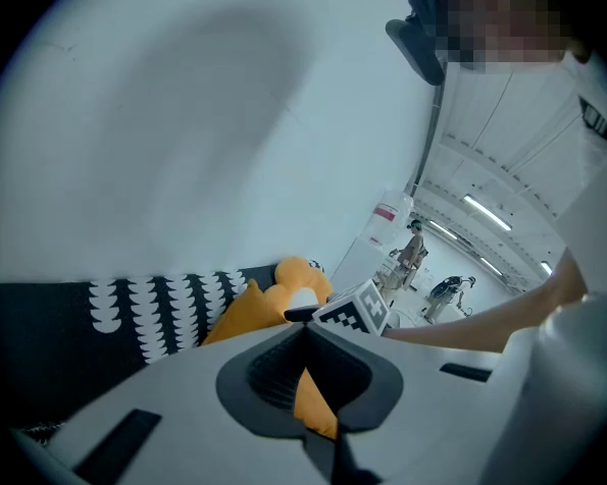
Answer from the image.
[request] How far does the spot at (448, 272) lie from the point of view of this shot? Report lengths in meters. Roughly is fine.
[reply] 4.20 m
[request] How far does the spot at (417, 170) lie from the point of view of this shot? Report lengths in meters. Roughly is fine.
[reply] 2.71 m
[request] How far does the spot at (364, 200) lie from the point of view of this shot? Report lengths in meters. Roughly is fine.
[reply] 0.89 m
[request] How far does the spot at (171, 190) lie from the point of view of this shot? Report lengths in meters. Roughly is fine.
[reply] 0.18 m
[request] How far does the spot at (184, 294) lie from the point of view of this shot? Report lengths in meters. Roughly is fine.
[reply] 0.23 m
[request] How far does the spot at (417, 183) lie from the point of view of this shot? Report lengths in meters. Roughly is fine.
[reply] 3.22 m
